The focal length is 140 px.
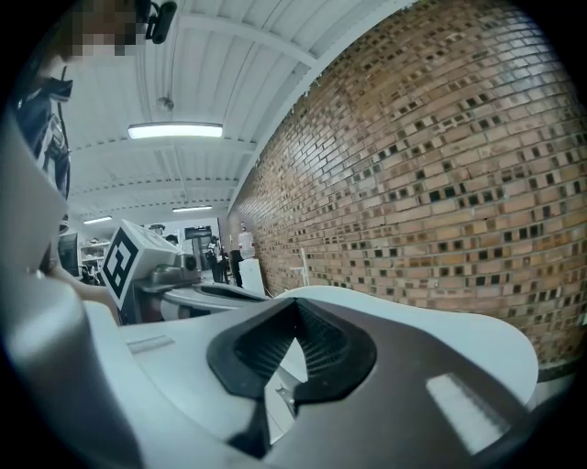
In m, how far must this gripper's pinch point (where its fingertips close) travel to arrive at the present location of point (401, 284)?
0.832

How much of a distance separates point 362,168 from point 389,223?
367 mm

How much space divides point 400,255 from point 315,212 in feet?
2.349

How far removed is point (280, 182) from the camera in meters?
1.571

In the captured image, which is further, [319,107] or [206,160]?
[206,160]

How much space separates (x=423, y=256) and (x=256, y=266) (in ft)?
6.948

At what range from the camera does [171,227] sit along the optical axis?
10.859 feet

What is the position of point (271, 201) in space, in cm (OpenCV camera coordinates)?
(-35.3, -40.2, 180.7)

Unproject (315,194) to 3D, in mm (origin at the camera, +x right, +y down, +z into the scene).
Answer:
(154, -305, 1128)

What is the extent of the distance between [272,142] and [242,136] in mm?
876

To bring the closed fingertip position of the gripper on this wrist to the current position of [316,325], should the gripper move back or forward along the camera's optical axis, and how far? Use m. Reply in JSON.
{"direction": "back", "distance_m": 0.026}

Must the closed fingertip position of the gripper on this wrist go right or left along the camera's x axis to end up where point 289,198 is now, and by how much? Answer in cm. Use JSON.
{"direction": "left", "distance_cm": 8.0}

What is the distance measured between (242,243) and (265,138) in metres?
1.648

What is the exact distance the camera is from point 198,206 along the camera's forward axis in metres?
3.586

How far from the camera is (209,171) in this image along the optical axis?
2769 millimetres

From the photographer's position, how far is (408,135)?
50.9 cm

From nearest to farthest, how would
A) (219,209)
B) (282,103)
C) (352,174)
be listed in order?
(352,174)
(282,103)
(219,209)

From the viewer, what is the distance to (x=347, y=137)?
31.81 inches

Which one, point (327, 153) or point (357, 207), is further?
point (327, 153)

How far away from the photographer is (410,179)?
0.557m

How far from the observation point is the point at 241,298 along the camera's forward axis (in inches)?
4.94

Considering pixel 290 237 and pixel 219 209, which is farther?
pixel 219 209

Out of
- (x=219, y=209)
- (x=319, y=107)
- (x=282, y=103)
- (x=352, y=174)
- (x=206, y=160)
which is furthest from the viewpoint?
(x=219, y=209)

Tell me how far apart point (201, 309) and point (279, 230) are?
163.4cm

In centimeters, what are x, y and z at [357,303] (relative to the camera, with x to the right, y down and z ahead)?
(39.5, 48.2, 81.7)

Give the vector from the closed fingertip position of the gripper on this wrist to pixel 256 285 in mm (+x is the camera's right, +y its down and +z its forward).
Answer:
(-648, 812, 1969)

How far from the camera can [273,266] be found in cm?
199.2
